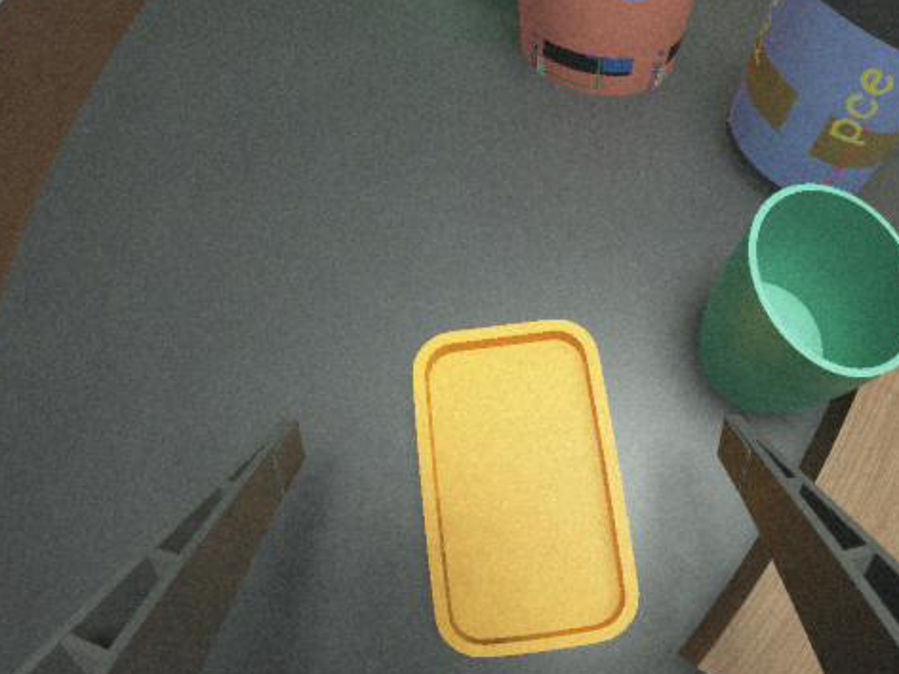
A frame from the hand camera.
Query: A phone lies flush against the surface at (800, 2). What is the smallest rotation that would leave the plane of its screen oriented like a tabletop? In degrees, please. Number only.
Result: 90
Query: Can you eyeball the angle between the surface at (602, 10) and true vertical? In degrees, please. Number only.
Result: 1
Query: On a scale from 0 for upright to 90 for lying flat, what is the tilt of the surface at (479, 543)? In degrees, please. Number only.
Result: 90
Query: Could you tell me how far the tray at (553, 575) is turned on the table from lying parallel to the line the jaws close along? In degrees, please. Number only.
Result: 83
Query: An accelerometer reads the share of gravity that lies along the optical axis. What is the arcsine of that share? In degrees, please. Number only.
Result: 68
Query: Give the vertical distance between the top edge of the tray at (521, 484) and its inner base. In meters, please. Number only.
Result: 0.008
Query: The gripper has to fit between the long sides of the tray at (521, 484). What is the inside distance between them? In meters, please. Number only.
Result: 0.047
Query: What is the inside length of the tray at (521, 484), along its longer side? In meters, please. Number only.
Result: 0.087
